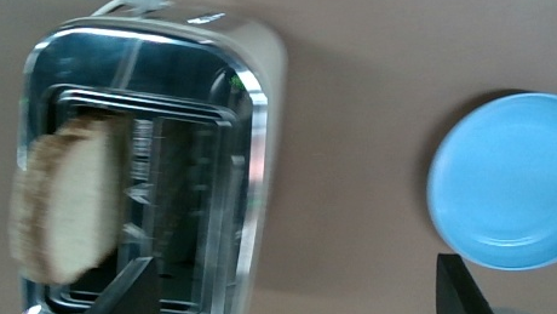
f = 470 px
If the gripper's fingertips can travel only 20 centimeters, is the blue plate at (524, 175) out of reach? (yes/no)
Yes.

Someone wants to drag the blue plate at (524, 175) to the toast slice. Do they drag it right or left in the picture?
left

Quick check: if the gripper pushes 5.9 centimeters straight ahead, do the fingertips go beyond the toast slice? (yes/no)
No.

